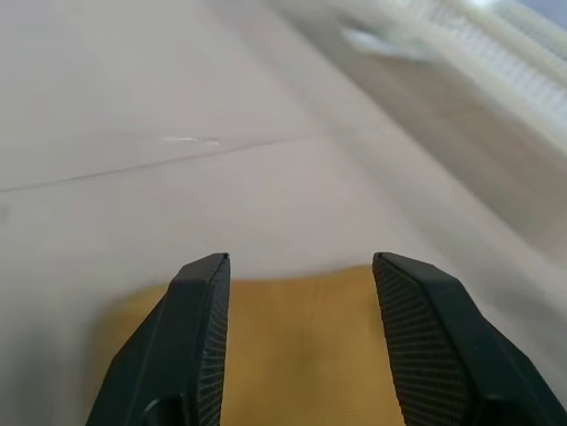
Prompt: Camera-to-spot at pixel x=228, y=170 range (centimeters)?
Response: 23.6cm

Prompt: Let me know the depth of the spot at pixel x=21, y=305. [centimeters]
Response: 13.6cm

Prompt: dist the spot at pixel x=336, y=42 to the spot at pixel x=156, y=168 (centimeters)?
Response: 32.6cm

